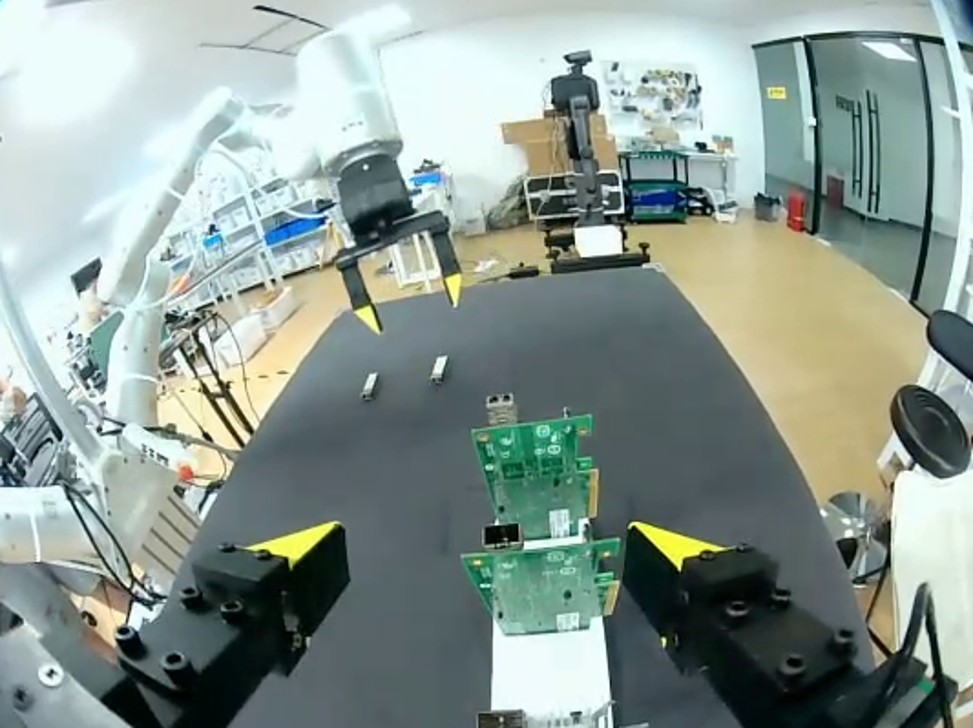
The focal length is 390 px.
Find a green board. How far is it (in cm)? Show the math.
Position in the image: (537, 478)
Opposite edges: (488, 486), (595, 474)
Size in pixels = √((595 − 488)² + (486 − 474)²) = 108 px
Physical size ≈ 6.6 cm
Depth = focal length × physical size / size in pixels = 390 × 6.6 / 108 = 23.8 cm
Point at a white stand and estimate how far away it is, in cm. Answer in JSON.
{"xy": [554, 672], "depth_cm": 20.4}
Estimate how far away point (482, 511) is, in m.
0.338
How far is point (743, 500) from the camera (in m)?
0.284
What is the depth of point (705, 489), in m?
0.305
